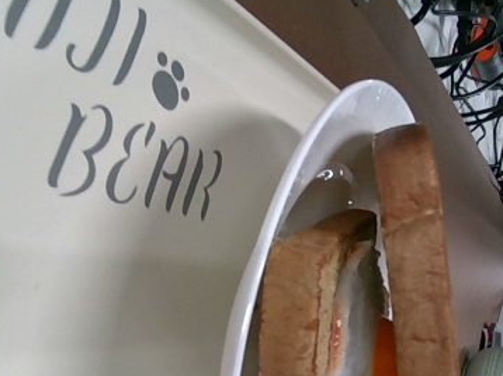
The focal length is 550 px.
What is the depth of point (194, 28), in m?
0.205
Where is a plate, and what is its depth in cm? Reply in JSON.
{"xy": [330, 177], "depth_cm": 19.5}
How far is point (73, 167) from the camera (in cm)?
16.6
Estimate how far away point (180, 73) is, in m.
0.202
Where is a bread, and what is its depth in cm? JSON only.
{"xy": [427, 351], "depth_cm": 16.2}
